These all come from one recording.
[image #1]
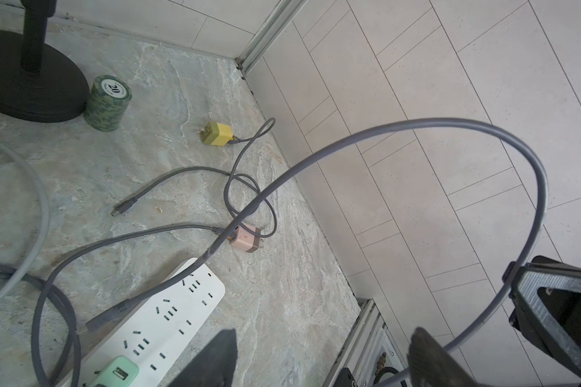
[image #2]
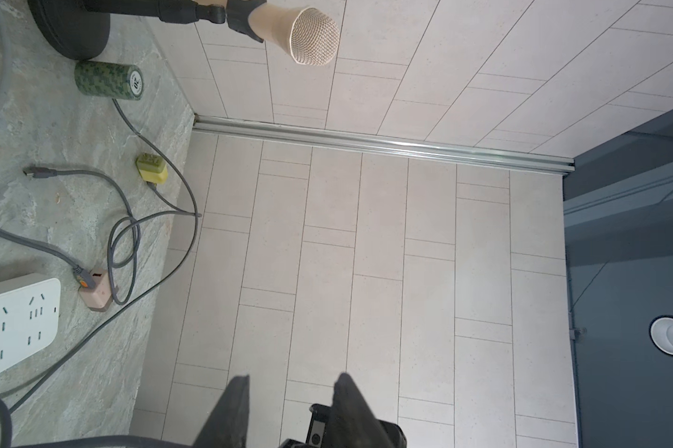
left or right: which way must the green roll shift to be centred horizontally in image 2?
right
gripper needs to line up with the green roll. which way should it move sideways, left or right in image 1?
left
